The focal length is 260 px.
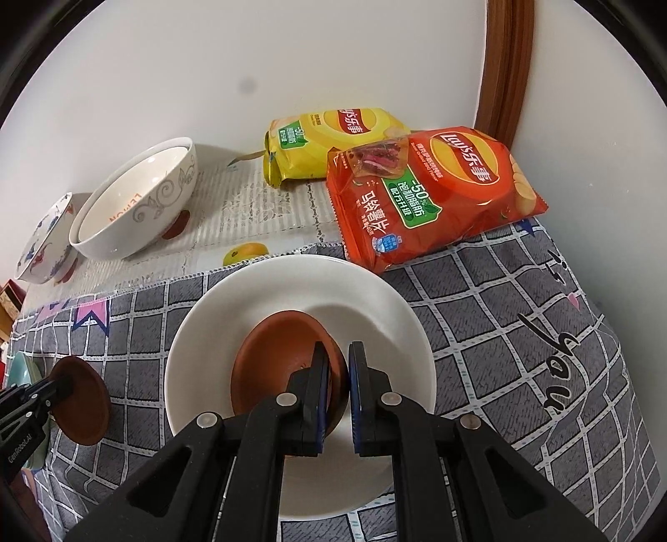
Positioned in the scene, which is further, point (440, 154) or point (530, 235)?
point (530, 235)

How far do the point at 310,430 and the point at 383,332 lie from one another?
6.5 centimetres

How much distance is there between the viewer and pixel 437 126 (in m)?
0.353

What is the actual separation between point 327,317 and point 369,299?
0.027 metres

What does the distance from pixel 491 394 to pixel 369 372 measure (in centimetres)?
9.7

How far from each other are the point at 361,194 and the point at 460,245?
95 millimetres

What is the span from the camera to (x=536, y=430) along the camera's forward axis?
99 mm

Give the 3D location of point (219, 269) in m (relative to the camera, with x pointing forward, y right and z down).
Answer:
(0.195, -0.097, -0.012)

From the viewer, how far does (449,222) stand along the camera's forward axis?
164 millimetres

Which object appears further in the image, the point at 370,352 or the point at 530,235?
the point at 530,235

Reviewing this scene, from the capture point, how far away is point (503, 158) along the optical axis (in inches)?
6.85

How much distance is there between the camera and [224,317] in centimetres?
12.7

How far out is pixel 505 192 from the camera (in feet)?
0.551

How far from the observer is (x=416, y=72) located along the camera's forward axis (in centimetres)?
27.3

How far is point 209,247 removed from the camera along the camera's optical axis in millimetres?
217

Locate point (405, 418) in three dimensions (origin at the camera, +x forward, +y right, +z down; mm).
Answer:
(67, 20, 39)

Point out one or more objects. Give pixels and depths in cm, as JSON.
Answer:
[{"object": "white scroll-patterned bowl", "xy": [156, 207], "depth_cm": 19.1}, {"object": "red chip bag", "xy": [433, 195], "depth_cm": 16.5}, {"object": "yellow chip bag", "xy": [333, 141], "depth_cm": 23.7}]

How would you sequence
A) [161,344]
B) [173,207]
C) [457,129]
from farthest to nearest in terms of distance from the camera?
[173,207], [457,129], [161,344]
